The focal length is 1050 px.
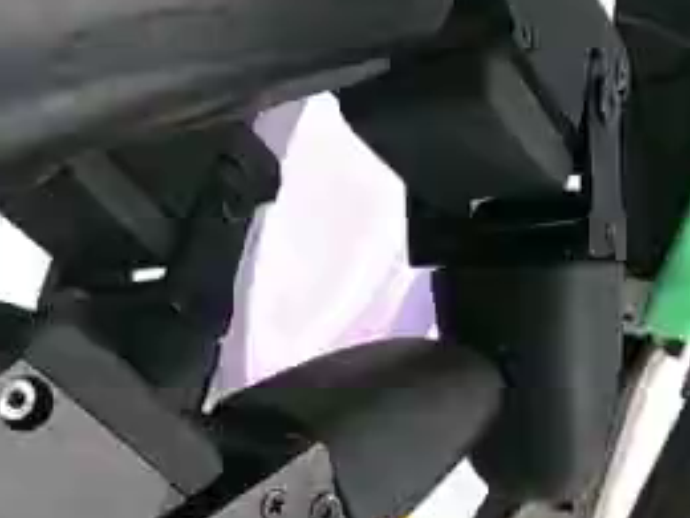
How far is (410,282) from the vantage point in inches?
18.86

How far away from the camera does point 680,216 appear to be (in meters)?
1.03

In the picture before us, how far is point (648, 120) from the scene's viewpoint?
3.215 ft

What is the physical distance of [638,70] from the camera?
95.2 cm

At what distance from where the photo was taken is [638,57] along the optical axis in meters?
0.94

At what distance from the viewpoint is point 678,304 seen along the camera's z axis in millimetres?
1082

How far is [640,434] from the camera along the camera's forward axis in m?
1.36

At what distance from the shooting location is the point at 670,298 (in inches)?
42.54
